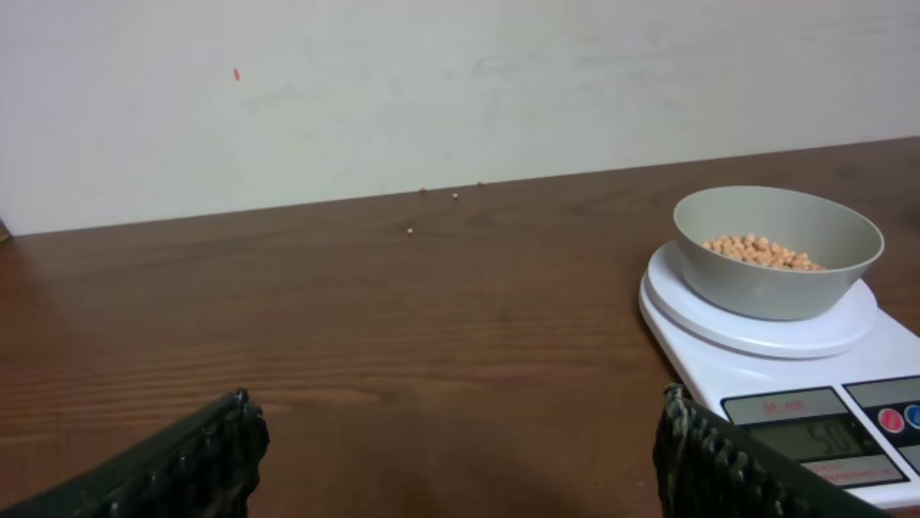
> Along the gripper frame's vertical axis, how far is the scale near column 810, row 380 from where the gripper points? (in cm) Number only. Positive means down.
+11.0
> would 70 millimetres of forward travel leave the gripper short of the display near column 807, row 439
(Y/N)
Y
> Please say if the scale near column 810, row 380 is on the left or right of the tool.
right
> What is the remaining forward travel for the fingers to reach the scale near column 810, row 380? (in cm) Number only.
14.1
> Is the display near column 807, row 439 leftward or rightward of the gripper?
right
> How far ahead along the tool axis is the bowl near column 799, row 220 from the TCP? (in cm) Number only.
24.3
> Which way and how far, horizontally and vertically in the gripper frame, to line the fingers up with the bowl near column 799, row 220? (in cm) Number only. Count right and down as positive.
(+24.3, +5.0)
